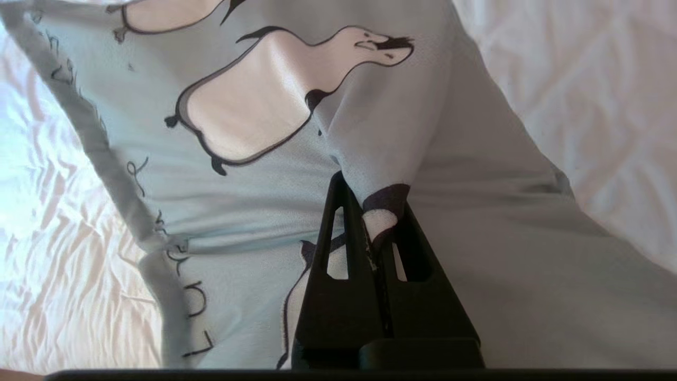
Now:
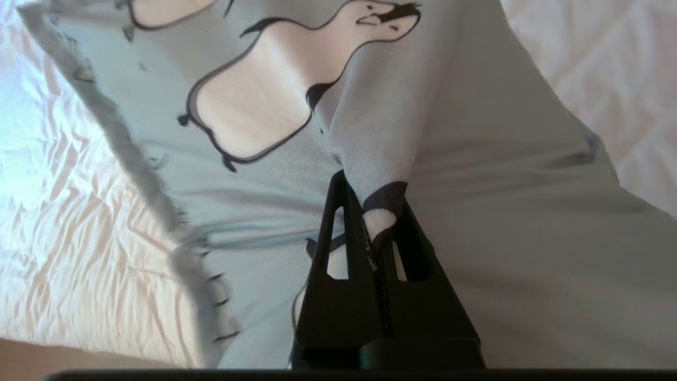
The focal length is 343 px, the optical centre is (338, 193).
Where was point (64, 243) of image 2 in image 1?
[57, 274]
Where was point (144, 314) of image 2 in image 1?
[140, 343]
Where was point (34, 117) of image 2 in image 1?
[19, 144]
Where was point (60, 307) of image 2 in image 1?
[57, 338]
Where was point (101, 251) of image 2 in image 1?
[94, 280]
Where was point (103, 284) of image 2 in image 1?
[98, 314]
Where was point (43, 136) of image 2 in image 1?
[30, 164]
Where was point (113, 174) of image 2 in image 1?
[102, 202]
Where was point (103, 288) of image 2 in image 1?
[98, 318]
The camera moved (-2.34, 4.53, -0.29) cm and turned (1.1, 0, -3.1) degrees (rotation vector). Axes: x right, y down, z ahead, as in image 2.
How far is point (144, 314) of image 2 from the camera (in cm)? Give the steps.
In image 1: (140, 343)
Lens distortion: small
With the camera's turn undone = (140, 343) rotated by (-1.1, 0, 3.1) degrees = (130, 340)
Shift in y = 340 - 314 = 26 px
Pixels from centre = 340 - 193 = 147 px
Depth = (focal length · move down - pixels from centre · move ahead) / shift = (343 · 4.53 - 147 · (-0.29)) / 26 = (1553.79 - (-42.63)) / 26 = 1596.42 / 26 = 61.4 cm
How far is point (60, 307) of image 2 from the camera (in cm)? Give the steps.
In image 1: (57, 338)
Lens distortion: small
With the camera's turn undone = (57, 338) rotated by (-1.1, 0, 3.1) degrees = (47, 330)
Shift in y = 330 - 307 = 23 px
Pixels from centre = 330 - 193 = 137 px
Depth = (focal length · move down - pixels from centre · move ahead) / shift = (343 · 4.53 - 137 · (-0.29)) / 23 = (1553.79 - (-39.73)) / 23 = 1593.52 / 23 = 69.3 cm
